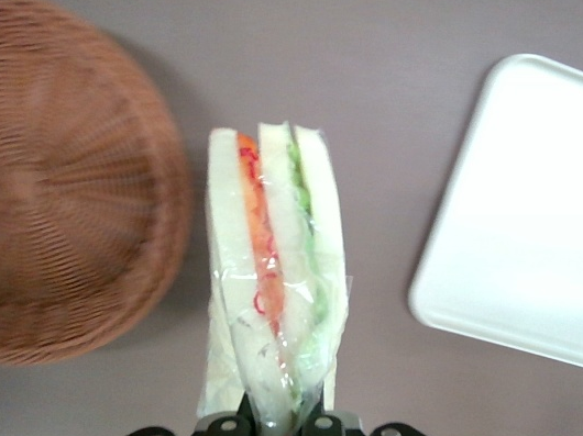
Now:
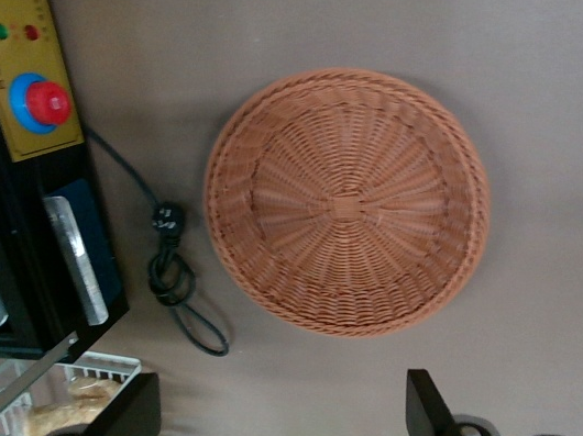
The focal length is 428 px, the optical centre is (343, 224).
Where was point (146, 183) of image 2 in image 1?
out of view
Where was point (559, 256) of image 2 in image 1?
hidden
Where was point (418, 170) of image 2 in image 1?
[125, 157]
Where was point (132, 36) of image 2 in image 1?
out of view
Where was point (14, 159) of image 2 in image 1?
out of view
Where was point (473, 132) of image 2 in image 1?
[202, 128]
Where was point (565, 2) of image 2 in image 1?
[312, 8]
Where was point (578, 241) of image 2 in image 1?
hidden
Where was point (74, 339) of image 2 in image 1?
out of view
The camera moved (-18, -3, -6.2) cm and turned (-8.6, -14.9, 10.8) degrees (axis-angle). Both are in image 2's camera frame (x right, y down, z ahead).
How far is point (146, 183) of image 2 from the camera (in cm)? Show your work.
In image 1: out of view, so can't triangulate
Depth ≈ 51.6 cm
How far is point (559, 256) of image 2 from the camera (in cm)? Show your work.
In image 1: hidden, so can't triangulate
Depth ≈ 48.2 cm
